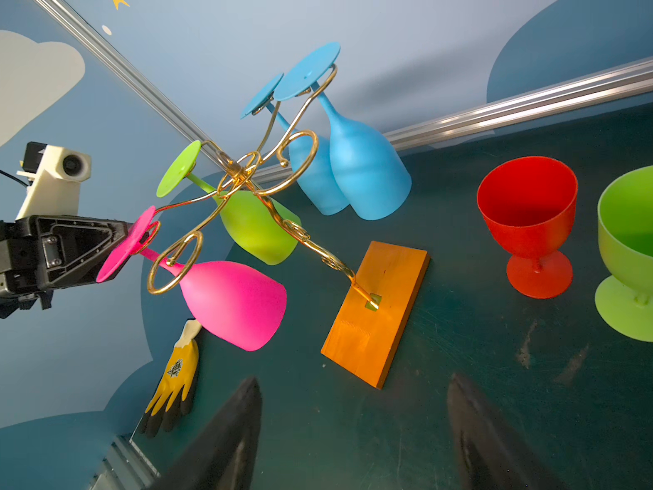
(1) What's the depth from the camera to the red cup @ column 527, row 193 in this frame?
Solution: About 317 millimeters
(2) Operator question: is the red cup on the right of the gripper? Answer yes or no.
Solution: Yes
